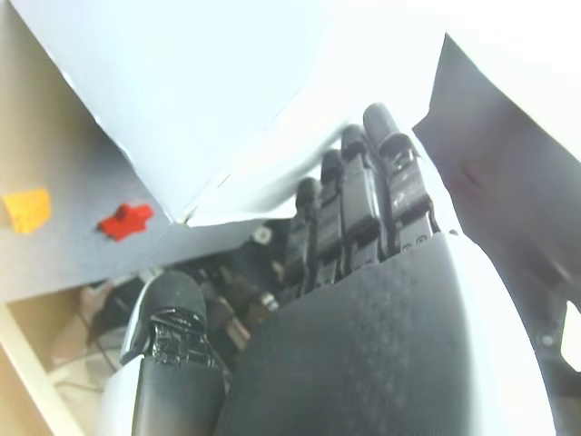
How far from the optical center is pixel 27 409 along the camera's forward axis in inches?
18.15

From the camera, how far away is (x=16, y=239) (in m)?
0.281

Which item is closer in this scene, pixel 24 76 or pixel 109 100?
pixel 109 100

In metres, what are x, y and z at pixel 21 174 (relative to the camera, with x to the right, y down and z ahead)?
(-0.228, -0.045, 0.230)

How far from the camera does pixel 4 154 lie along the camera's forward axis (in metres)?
0.208

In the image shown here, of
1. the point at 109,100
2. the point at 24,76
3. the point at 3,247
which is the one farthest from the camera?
the point at 3,247

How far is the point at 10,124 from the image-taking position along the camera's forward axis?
195mm

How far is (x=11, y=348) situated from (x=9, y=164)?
1.538 ft

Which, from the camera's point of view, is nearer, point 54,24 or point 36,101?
point 54,24

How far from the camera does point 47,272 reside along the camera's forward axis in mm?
352

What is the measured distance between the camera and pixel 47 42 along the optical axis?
0.134 m

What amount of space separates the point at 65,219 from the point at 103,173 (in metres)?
0.069

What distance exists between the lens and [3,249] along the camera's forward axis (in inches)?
10.96

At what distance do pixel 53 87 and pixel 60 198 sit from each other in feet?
0.400

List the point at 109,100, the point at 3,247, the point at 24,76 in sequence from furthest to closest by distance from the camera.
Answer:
the point at 3,247 → the point at 24,76 → the point at 109,100

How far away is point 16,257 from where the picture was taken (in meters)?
0.300

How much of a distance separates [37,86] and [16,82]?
0.011 meters

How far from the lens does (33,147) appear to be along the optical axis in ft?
0.717

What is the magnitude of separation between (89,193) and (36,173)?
0.189 ft

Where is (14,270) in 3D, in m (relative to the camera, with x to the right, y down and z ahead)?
(-0.318, 0.041, 0.313)

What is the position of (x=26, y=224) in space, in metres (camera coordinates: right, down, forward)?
(-0.241, -0.006, 0.249)

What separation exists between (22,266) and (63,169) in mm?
150
